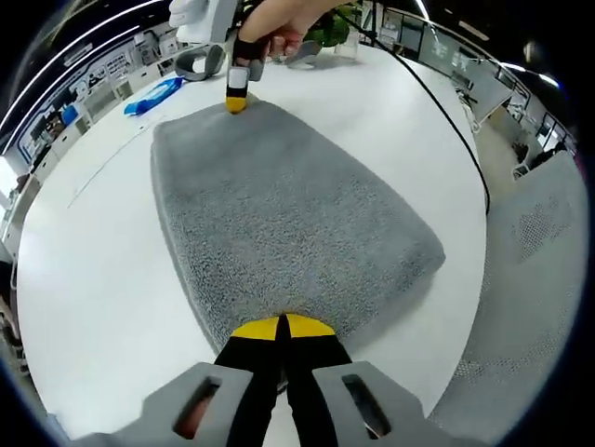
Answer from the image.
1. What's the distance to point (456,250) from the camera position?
The depth is 5.5 inches.
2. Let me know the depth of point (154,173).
7.9 inches.
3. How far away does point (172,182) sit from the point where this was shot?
Its depth is about 6.5 inches.
